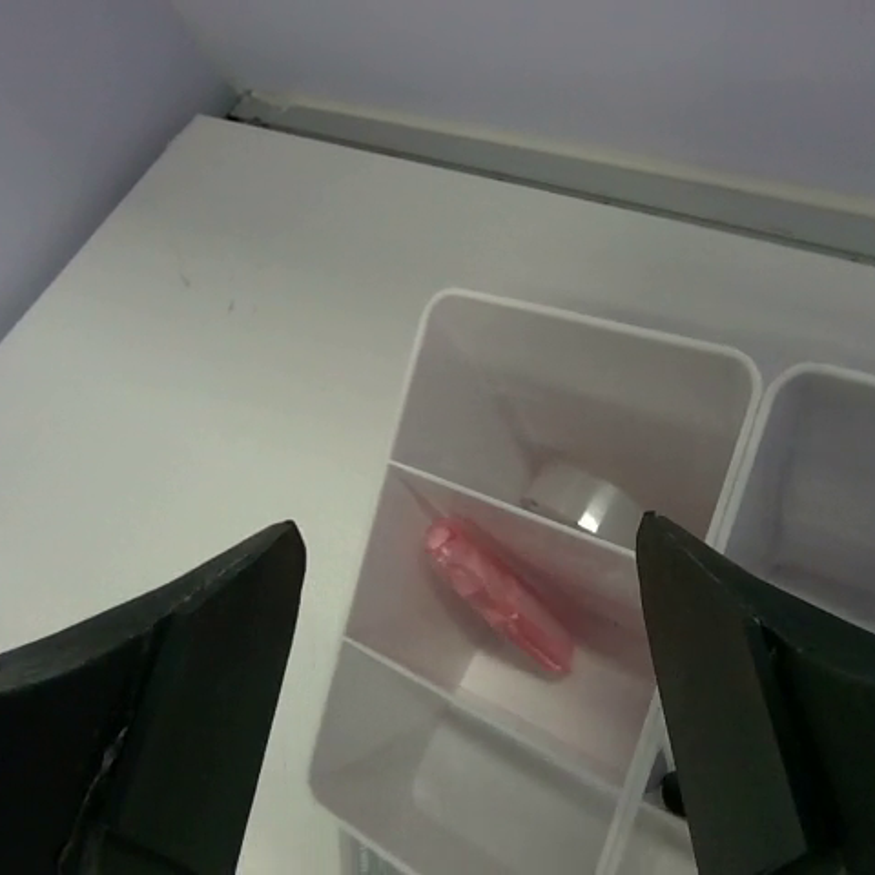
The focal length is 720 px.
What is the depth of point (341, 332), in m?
0.405
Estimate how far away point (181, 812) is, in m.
0.092
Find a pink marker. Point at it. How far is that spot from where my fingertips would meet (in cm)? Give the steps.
Where the fingertips would meet: at (468, 536), depth ~ 14.9 cm
Pink marker: at (480, 578), depth ~ 23.2 cm
Forward = object depth - fingertip depth = 23.2 - 14.9 = 8.3 cm
Right of the fingertips ~ 0.1 cm
Down from the fingertips ~ 2.4 cm
Straight-line distance = sqrt(forward**2 + right**2 + down**2) = sqrt(8.3**2 + 0.1**2 + 2.4**2) = 8.6 cm
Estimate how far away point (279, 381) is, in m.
0.403
